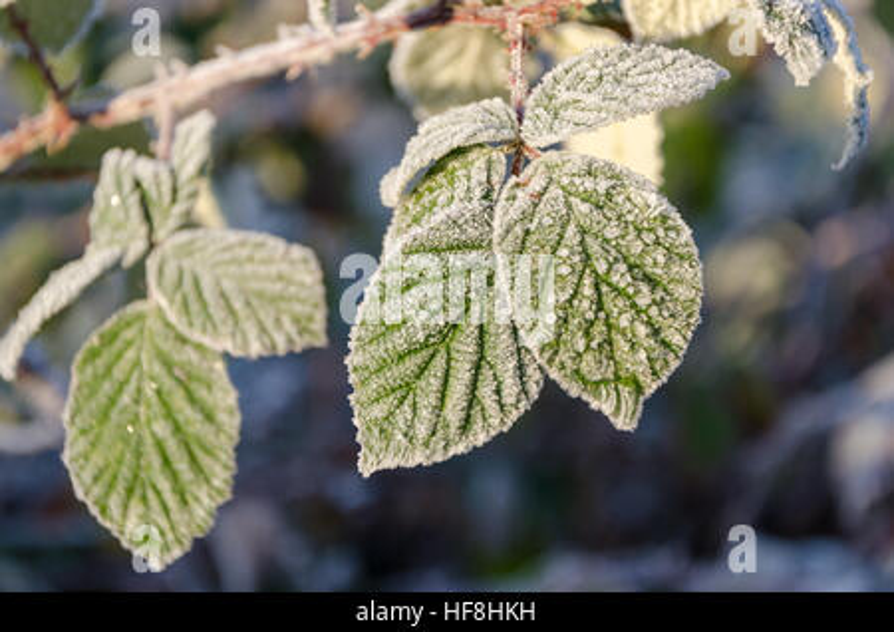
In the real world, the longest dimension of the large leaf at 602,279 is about 0.052 m.
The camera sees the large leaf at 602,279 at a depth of 0.267 m.
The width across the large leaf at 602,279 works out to 0.036 m.
